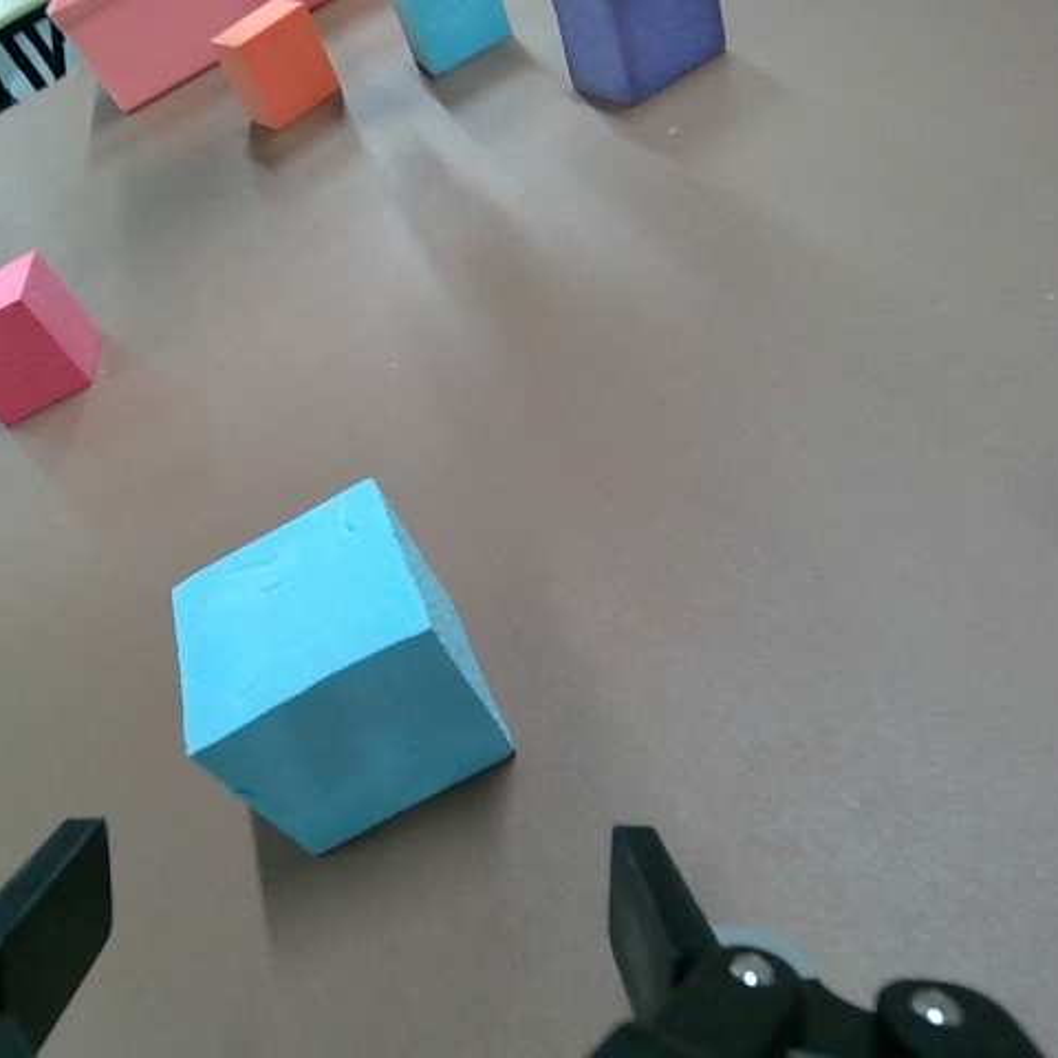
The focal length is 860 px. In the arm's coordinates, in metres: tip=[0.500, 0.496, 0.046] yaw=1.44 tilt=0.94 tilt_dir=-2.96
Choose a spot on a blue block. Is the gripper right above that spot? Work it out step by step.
Blue block: pixel (338, 699)
Going straight down, the gripper lands at: (467, 930)
Offset right in the image ≈ -0.010 m
Offset up in the image ≈ 0.035 m
Image right, in the arm's axes = (cos(yaw), sin(yaw)) = (cos(1.44), sin(1.44)) = (0.130, 0.991)
Image up, in the arm's axes = (-sin(yaw), cos(yaw)) = (-0.991, 0.130)
Move = offset right × image right + offset up × image up = -0.010 × (0.130, 0.991) + 0.035 × (-0.991, 0.130) = (-0.036, -0.005) m
Target = tip + move = (0.500, 0.496) + (-0.036, -0.005) = (0.464, 0.491) m
Length of the move = √((-0.036)² + (-0.005)²) = 0.036 m
Lined up (within 0.02 m)? 0.036 ≥ 0.02, so no
